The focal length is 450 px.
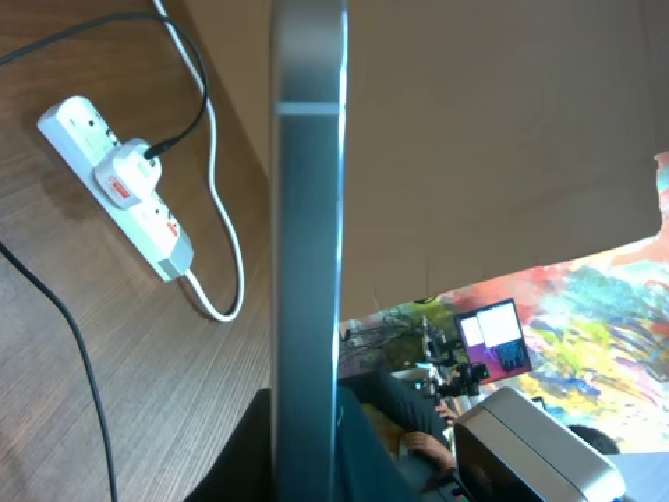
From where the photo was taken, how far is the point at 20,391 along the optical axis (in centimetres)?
30.2

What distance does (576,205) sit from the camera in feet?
2.75

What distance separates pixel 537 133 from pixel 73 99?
70.6cm

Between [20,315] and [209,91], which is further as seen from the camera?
[209,91]

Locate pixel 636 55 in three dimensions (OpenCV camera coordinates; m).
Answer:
(0.467, -0.305, 0.729)

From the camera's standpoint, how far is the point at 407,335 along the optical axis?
2.55 m

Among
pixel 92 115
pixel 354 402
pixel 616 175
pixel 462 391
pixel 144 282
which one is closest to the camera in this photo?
pixel 354 402

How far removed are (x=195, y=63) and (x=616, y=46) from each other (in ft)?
2.18

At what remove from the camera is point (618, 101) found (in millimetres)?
759

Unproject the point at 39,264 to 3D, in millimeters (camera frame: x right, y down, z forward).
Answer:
(-237, 11, 346)

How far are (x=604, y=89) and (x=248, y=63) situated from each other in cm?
59.2

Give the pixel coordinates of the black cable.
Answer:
(13,262)

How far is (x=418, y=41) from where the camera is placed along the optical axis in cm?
74.0

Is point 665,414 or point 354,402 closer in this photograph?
point 354,402

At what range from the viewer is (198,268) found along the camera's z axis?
564mm

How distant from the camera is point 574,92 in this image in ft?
2.49

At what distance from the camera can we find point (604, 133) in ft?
2.56

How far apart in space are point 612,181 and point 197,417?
2.542 feet
